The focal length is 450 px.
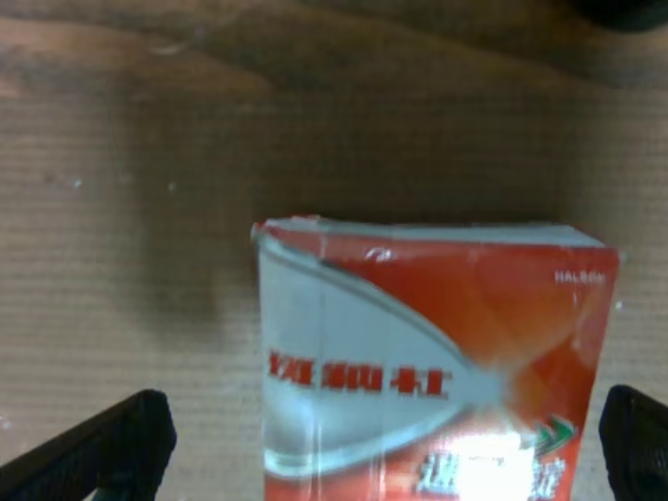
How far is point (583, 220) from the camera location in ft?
0.359

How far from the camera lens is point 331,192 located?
11.4cm

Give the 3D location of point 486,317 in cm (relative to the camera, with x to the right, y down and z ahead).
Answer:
(2.8, 1.2, 8.1)

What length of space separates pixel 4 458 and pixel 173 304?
7.7 centimetres

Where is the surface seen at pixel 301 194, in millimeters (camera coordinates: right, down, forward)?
(-8, -14, 115)

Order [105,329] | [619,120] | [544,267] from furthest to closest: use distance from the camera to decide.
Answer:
1. [105,329]
2. [619,120]
3. [544,267]

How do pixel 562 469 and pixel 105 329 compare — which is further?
pixel 105 329

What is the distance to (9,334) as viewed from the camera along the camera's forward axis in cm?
13.4

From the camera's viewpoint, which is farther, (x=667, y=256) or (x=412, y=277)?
(x=667, y=256)

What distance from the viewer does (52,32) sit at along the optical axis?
0.111 m

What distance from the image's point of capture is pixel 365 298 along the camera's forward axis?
83mm

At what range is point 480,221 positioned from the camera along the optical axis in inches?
4.40

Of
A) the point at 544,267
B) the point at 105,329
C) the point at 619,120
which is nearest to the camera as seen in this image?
the point at 544,267

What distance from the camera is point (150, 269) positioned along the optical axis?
0.125 meters

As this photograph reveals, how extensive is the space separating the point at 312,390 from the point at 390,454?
2.1cm

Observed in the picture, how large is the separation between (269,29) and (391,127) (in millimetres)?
36

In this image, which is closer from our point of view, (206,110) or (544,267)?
(544,267)

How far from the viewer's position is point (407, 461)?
0.089m

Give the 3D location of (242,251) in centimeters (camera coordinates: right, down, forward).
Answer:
(-2.3, 0.0, 12.1)

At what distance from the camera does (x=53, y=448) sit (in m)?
0.072

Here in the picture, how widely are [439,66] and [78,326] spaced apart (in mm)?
118

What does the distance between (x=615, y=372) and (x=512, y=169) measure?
66mm

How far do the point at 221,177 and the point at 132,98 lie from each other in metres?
0.028
